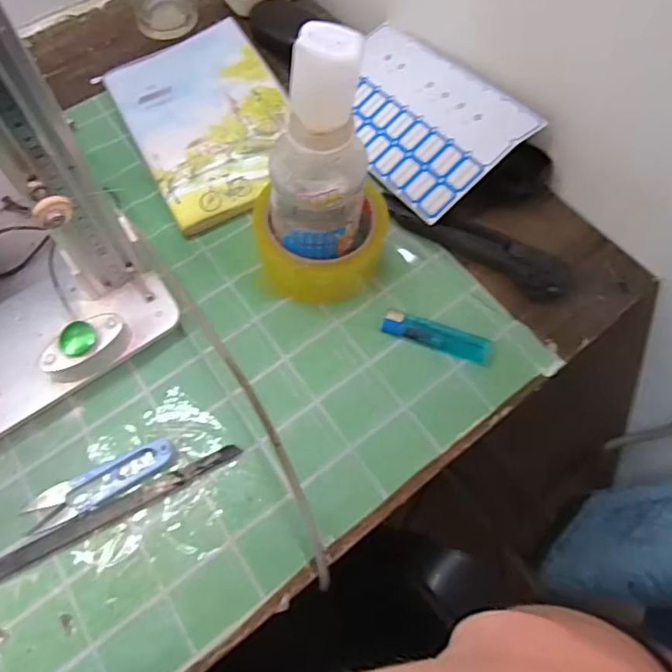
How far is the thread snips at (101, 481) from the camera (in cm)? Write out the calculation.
Edge pixels: (26, 514), (174, 445)
Physical size ≈ 10.8 cm
Size in the image = √((174 - 26)² + (514 - 445)²) = 163 px
Focal length ≈ 530 px
Depth = focal length × physical size / size in the image = 530 × 10.8 / 163 = 35.1 cm
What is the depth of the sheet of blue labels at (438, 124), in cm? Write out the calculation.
Edge pixels: (365, 36), (507, 155)
Physical size ≈ 16.1 cm
Size in the image = √((507 - 365)² + (155 - 36)²) = 185 px
Depth = focal length × physical size / size in the image = 530 × 16.1 / 185 = 46.1 cm
